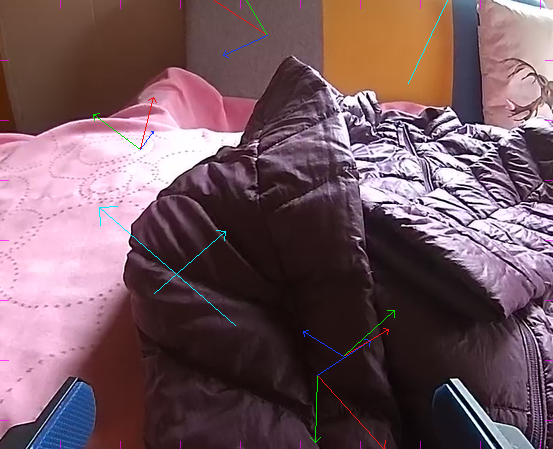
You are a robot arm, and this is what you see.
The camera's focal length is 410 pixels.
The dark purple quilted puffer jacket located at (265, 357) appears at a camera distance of 19 centimetres.
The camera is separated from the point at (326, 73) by 112 centimetres.
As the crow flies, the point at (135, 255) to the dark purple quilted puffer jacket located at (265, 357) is 11 centimetres.
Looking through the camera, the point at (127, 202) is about 42 centimetres away.
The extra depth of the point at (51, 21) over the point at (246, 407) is 109 centimetres.
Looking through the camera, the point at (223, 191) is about 24 centimetres away.
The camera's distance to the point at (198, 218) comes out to 24 centimetres.
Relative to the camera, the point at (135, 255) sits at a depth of 24 centimetres.
